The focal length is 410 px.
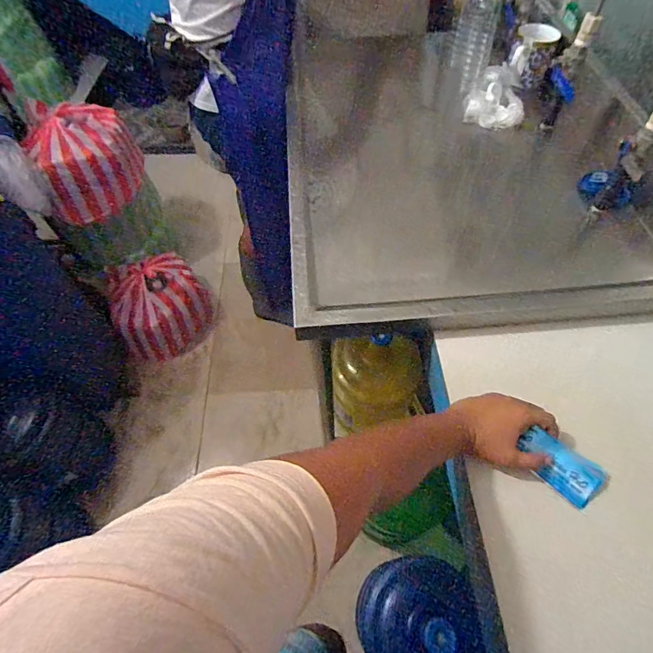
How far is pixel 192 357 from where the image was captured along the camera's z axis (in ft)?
5.049

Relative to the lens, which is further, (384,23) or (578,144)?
(384,23)

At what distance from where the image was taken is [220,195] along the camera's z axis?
1.863m

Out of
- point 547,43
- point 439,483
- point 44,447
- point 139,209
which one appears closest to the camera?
point 439,483

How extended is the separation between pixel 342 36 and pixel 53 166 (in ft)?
2.867

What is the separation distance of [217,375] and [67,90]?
5.408ft

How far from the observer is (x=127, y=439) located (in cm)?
130.6

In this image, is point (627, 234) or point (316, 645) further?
point (627, 234)

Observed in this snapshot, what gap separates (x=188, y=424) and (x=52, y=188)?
2.668 feet

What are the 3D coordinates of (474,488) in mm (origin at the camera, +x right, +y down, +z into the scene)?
(183, 200, 514)

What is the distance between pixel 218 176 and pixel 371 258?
1.521 meters

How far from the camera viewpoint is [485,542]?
0.484m

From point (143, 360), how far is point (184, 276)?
0.326m

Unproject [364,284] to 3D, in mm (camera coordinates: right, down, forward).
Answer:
(62, -70, 669)

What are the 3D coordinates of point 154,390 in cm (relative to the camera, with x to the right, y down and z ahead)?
(-57.6, 21.1, 140.2)

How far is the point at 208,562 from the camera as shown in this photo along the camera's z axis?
18.1cm

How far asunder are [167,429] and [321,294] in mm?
971

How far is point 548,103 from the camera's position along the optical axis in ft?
2.685

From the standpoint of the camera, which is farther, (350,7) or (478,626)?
(350,7)

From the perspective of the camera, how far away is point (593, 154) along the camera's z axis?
813 millimetres

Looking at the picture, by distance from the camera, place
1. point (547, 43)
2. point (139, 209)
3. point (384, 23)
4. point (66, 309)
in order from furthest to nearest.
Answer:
point (139, 209), point (66, 309), point (384, 23), point (547, 43)

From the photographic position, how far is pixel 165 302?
1419 millimetres

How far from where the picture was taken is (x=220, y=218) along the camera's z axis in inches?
72.38
